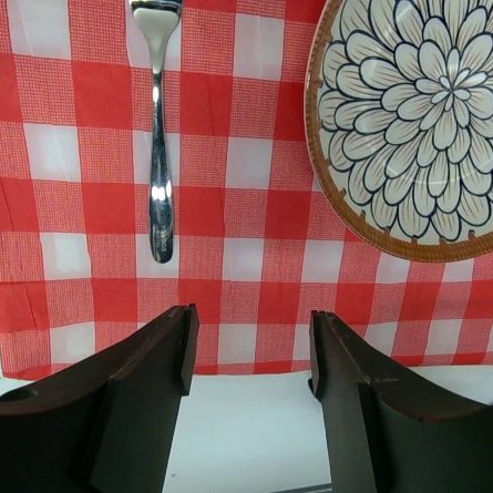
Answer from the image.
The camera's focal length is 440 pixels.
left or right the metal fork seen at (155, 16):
Left
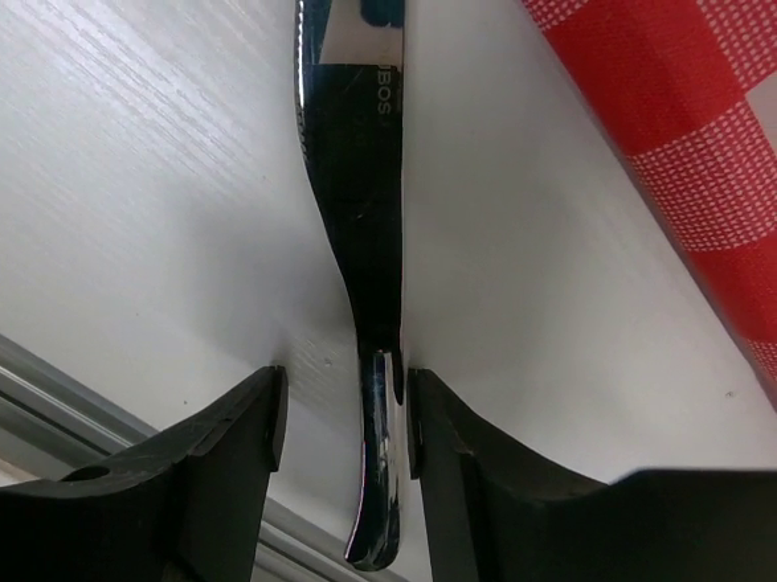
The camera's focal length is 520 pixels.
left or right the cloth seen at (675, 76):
Right
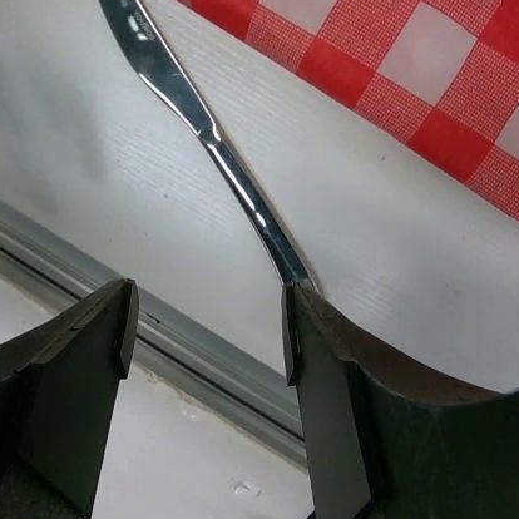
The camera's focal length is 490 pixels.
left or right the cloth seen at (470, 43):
Right
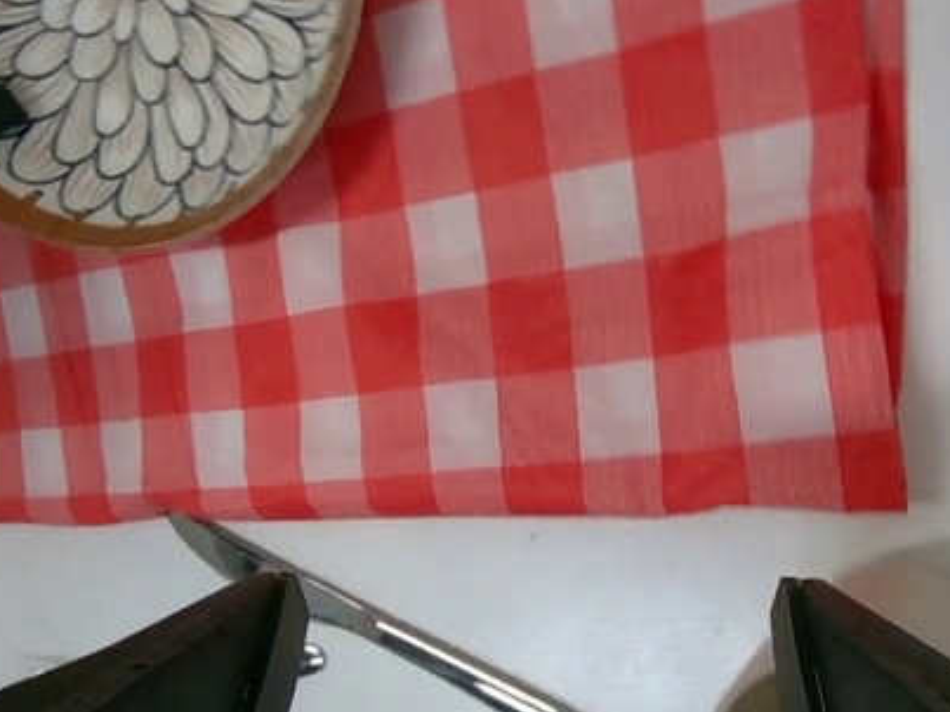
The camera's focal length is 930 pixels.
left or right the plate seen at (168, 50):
Left
